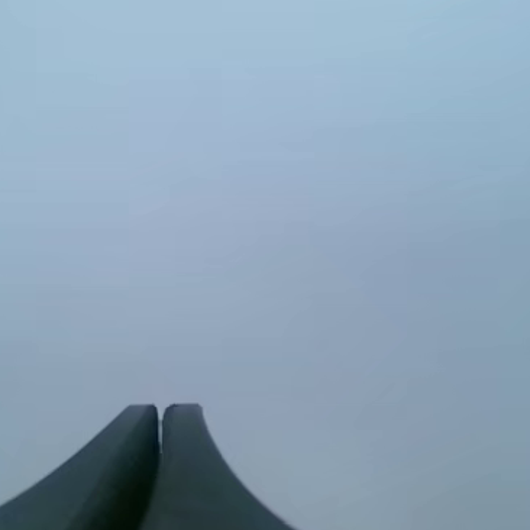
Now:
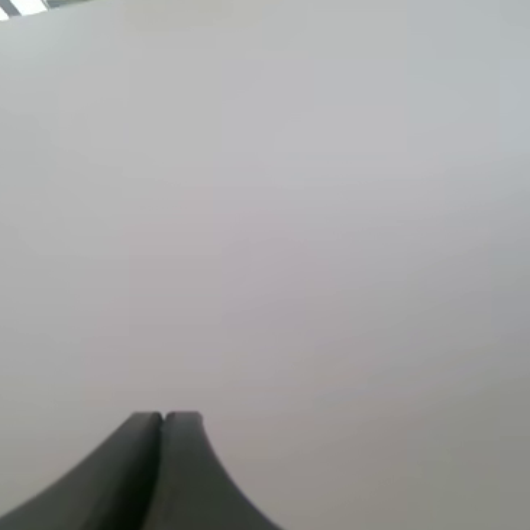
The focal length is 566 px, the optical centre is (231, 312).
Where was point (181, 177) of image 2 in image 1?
[124, 89]
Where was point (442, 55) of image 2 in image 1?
out of view
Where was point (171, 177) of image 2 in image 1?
[106, 90]
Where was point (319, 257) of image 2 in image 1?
[369, 222]
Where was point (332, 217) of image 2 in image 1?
[393, 154]
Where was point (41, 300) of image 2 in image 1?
out of view
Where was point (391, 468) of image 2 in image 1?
[463, 514]
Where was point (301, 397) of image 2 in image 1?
[338, 431]
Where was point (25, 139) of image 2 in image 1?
out of view
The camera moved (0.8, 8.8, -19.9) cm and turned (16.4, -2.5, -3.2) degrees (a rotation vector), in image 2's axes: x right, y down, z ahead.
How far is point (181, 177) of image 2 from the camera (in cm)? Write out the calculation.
Match in image 1: (124, 89)
Lens distortion: small
Corrected for the turn = (124, 89) rotated by (-16.4, 2.5, 3.2) degrees = (163, 258)
Parallax in y = 258 - 177 = 81 px
Pixels from centre = 258 - 312 = -54 px
Depth = (focal length × move down - pixels from centre × move ahead) / parallax = (566 × 8.8 - (-54) × (-19.9)) / 81 = (4980.8 - 1074.6) / 81 = 3906.2 / 81 = 48.2 cm
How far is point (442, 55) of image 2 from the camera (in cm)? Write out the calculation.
Match in image 1: out of view, so can't triangulate
Depth by eye ≈ 47.0 cm
